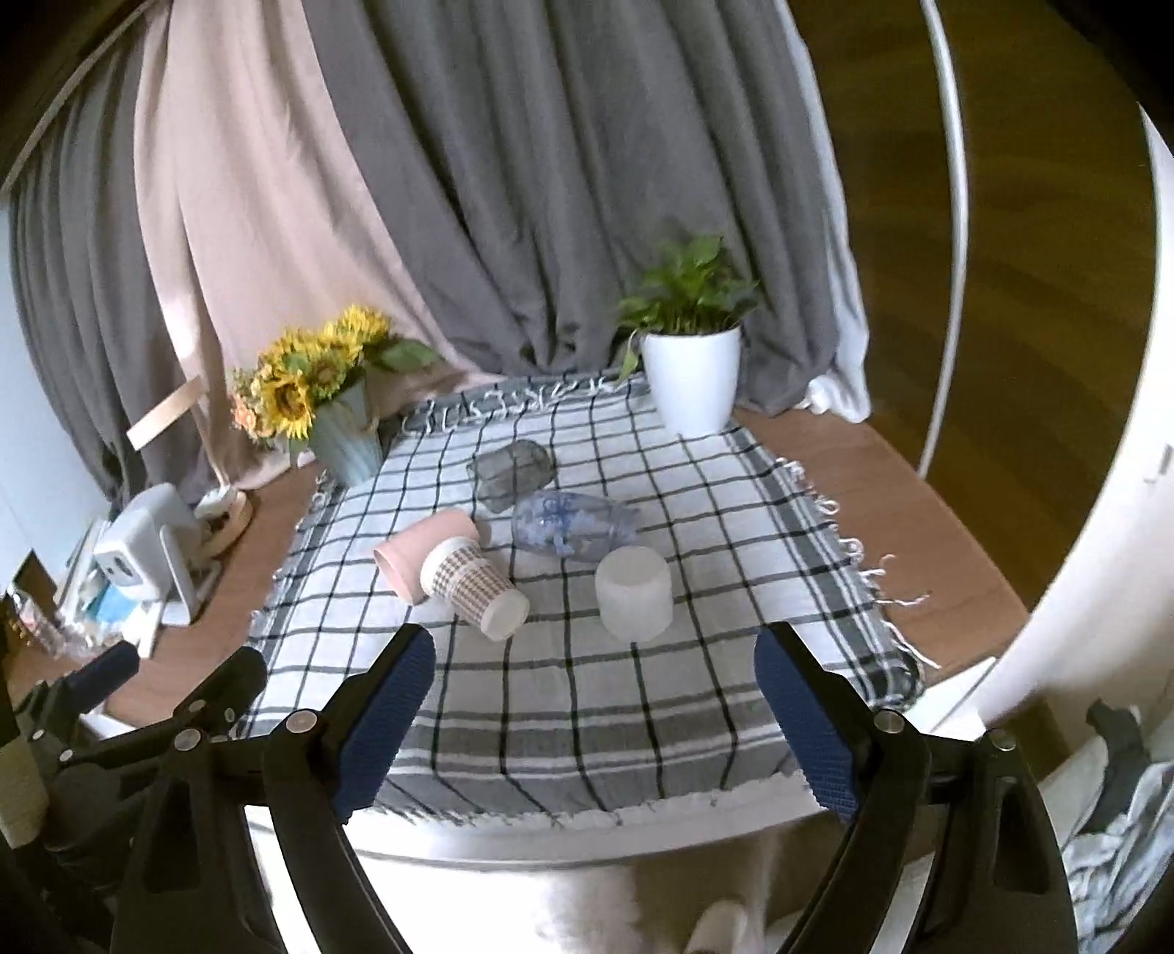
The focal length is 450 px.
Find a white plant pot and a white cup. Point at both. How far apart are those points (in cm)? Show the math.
White plant pot: pixel (694, 379), depth: about 56.2 cm
White cup: pixel (632, 594), depth: about 35.2 cm
Difference in the image plane: about 25.4 cm
Depth difference = 56.2 - 35.2 = 21.0 cm
Total distance = sqrt(difference in the image plane^2 + depth difference^2) = sqrt(25.4^2 + 21.0^2) = 33.0 cm
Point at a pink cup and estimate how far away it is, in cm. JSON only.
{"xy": [410, 550], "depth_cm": 42.6}
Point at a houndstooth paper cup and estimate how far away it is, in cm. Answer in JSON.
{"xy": [475, 586], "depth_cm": 38.6}
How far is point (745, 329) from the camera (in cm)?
62.6
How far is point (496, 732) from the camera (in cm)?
32.8
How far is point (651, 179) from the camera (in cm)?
51.4
